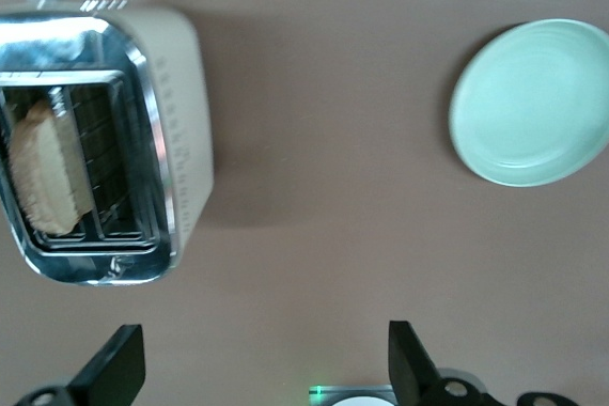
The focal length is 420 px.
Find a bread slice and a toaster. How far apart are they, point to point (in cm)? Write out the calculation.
Bread slice: at (46, 160), depth ≈ 31.4 cm
Toaster: at (112, 69), depth ≈ 31.0 cm
Offset across the image ≈ 8.6 cm
Depth offset = 31.4 - 31.0 = 0.4 cm
Distance = sqrt(offset across the image^2 + depth offset^2) = sqrt(8.6^2 + 0.4^2) = 8.6 cm
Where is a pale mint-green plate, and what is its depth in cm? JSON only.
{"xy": [540, 102], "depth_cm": 49.2}
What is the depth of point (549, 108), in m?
0.495
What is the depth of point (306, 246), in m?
0.586
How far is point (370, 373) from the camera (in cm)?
68.3
